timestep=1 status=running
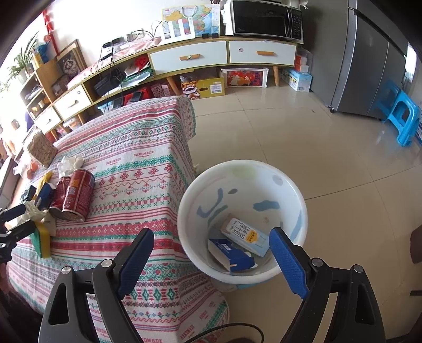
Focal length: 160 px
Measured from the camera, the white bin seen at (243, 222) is 35.0 centimetres away.
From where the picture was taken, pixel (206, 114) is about 85.5 centimetres away.
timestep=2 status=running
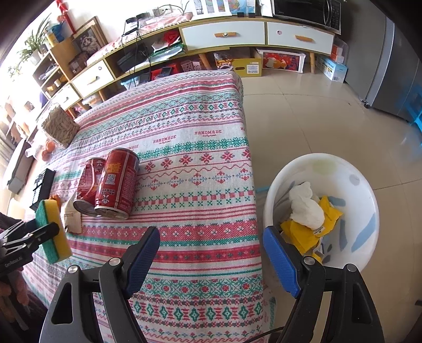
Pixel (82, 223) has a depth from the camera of 20.7 centimetres.
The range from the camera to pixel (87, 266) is 17.1 centimetres.
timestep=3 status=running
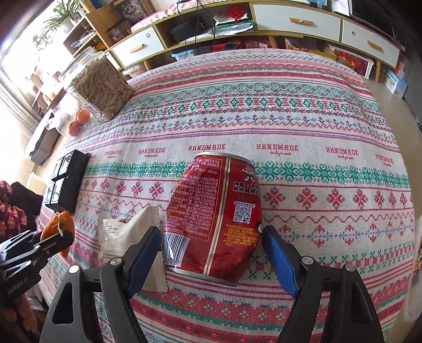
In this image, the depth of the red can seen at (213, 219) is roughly 10.0 centimetres.
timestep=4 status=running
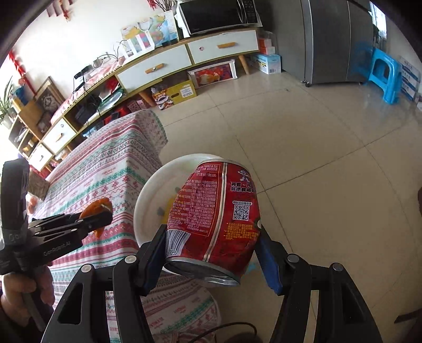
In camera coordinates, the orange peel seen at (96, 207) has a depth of 17.7 centimetres.
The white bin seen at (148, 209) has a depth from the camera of 26.8 centimetres.
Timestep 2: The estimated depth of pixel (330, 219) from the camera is 23.0 centimetres.
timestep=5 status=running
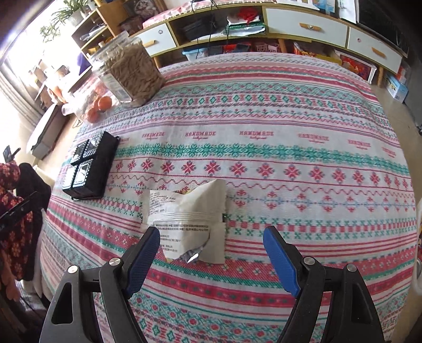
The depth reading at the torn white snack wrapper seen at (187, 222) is 13.5 centimetres.
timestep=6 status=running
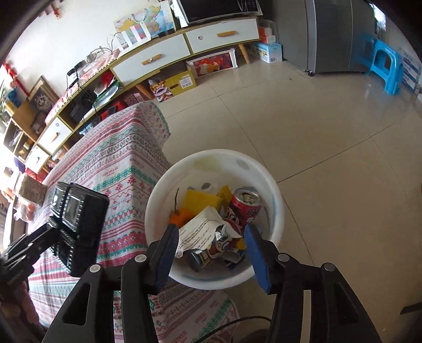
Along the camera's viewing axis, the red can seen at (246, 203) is 23.9 centimetres out.
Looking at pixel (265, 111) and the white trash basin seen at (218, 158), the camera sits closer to the white trash basin seen at (218, 158).
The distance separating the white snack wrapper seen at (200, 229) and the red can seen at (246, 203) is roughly 8.2 centimetres.
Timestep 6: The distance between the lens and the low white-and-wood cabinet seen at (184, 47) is 70.7 centimetres.
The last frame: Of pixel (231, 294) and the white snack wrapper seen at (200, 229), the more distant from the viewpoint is pixel (231, 294).
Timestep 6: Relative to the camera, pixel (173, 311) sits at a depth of 18.8 centimetres.
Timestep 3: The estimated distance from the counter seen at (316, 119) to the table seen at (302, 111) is 1.8 centimetres.
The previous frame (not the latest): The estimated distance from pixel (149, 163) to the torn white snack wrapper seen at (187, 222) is 10.1 centimetres.
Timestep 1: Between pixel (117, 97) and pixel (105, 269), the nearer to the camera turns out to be pixel (105, 269).
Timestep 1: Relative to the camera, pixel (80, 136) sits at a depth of 37.5 centimetres.
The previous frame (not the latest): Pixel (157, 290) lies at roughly 13.6 centimetres from the camera.
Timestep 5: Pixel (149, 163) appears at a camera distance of 19.3 centimetres.
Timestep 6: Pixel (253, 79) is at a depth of 82.0 centimetres.
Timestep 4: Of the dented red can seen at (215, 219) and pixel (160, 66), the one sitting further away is pixel (160, 66).
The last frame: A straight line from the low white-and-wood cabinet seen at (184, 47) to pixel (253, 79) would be 47.3 centimetres long.
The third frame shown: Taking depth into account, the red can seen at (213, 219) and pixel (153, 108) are 20.2 centimetres apart.
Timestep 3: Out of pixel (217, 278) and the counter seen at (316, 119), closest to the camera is pixel (217, 278).
